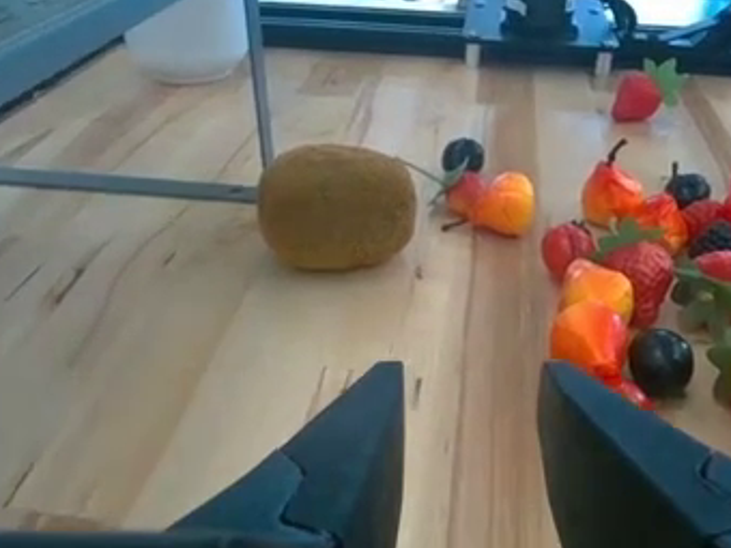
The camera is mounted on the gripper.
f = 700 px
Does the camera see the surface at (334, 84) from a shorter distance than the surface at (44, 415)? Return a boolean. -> false
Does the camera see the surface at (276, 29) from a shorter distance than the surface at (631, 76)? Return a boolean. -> false
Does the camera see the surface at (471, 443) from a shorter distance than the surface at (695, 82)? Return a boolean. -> true
